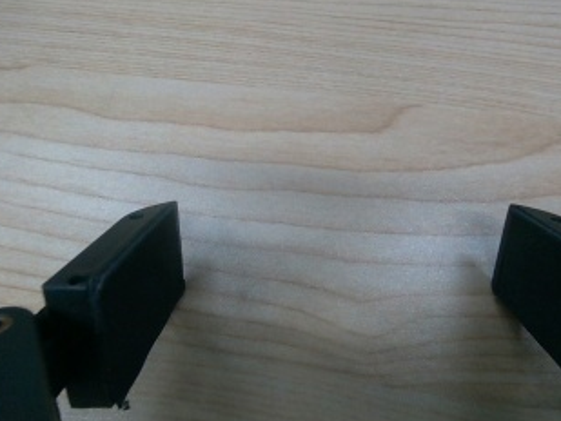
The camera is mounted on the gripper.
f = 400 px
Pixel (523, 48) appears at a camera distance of 0.160m.
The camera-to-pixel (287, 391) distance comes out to 0.117m.
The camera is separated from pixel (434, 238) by 0.131m.
